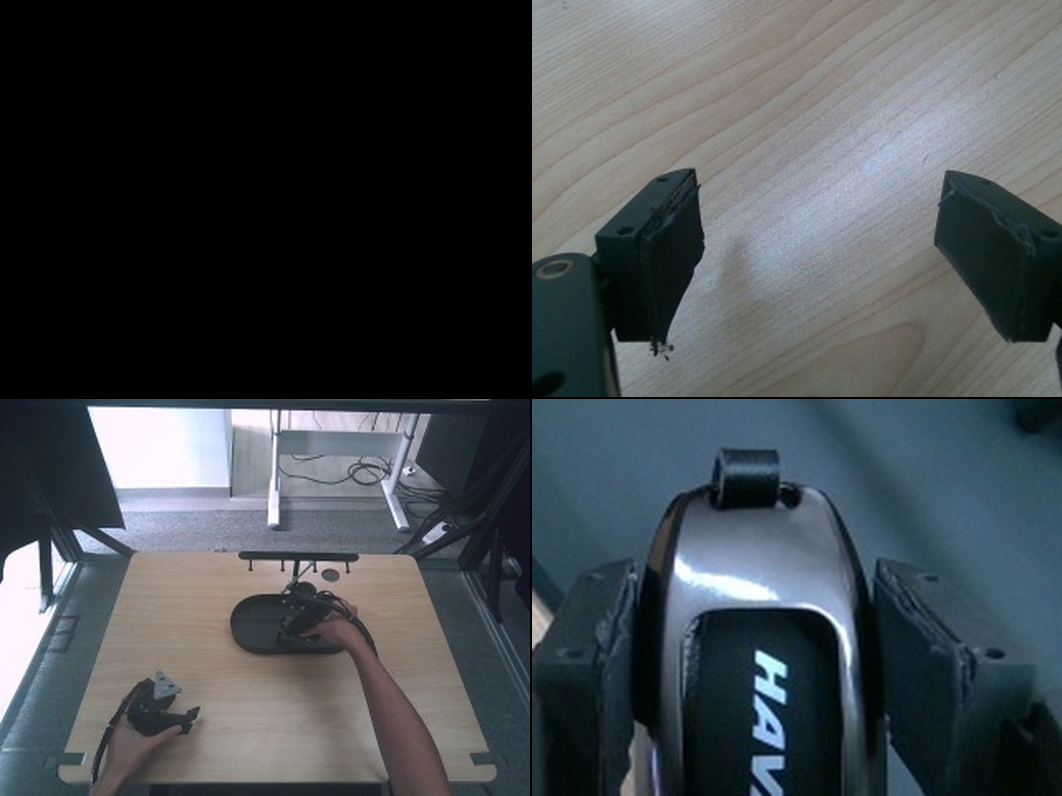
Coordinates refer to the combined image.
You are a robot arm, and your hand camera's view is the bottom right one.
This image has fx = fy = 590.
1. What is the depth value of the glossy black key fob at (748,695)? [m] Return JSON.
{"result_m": 0.088}
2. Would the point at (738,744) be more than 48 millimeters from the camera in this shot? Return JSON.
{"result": true}
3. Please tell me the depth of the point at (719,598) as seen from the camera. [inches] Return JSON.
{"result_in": 3.6}
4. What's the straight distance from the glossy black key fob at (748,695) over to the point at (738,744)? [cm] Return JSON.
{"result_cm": 0.7}
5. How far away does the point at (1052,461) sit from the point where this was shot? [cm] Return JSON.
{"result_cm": 18.8}
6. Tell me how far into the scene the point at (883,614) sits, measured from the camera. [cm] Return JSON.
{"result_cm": 9.6}
